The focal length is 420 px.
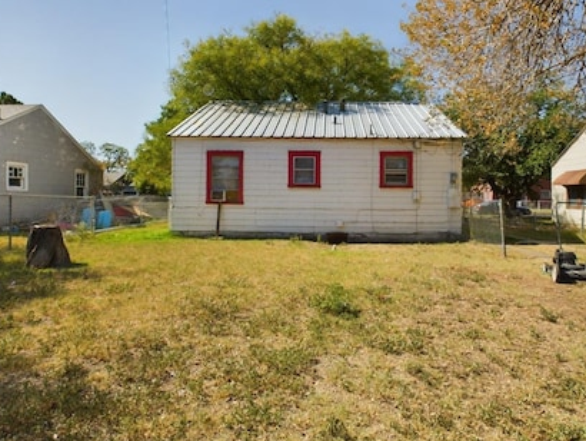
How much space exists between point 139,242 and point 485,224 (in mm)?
10662

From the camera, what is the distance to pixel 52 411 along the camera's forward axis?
335cm

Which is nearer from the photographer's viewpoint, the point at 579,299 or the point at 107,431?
the point at 107,431

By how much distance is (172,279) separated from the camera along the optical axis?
7544mm

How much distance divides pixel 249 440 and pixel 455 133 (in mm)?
11712

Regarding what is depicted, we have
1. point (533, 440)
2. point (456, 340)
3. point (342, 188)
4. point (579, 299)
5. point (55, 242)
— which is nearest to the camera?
point (533, 440)

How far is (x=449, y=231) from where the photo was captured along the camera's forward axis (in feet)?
42.9

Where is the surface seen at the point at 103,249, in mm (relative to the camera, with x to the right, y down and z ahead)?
(-4718, 682, 11099)

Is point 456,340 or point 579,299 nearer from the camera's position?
point 456,340

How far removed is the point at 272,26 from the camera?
22294mm

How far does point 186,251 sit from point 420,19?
7441 millimetres

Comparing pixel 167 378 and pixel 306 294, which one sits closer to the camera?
pixel 167 378

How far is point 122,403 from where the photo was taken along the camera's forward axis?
135 inches

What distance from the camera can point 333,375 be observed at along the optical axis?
151 inches

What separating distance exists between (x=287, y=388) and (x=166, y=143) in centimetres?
2119

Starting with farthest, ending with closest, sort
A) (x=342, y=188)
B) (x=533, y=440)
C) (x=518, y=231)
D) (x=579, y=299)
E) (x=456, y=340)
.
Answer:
(x=518, y=231), (x=342, y=188), (x=579, y=299), (x=456, y=340), (x=533, y=440)

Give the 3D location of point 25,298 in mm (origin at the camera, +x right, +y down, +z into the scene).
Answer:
(-3805, 1077, 6458)

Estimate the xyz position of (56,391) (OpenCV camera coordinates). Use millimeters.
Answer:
(-1859, 1333, 3631)

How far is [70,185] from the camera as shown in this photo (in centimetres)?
2077

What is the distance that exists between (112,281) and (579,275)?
26.8 ft

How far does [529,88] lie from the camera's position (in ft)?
23.3

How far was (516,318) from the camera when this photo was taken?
541 centimetres

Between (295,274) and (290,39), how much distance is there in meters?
18.2
